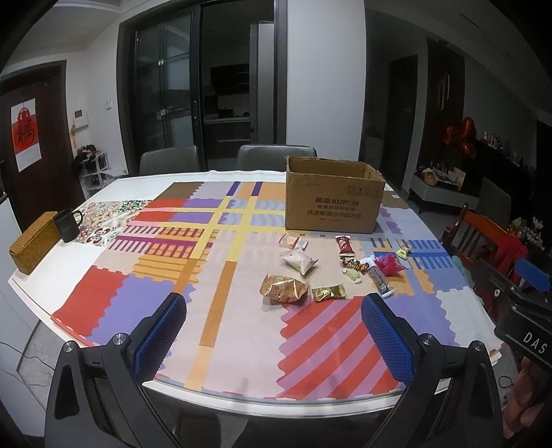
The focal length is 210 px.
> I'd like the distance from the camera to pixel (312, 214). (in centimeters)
49.3
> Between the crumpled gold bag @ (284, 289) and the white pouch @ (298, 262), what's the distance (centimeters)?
7.9
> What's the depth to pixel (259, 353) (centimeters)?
26.9
